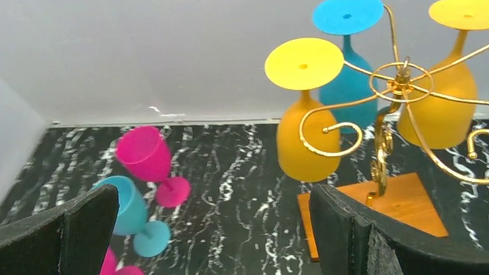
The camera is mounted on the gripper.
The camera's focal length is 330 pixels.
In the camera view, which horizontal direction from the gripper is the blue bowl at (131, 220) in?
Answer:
left
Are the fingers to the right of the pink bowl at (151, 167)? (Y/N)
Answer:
Y
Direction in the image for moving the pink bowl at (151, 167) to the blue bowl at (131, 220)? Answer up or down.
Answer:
down
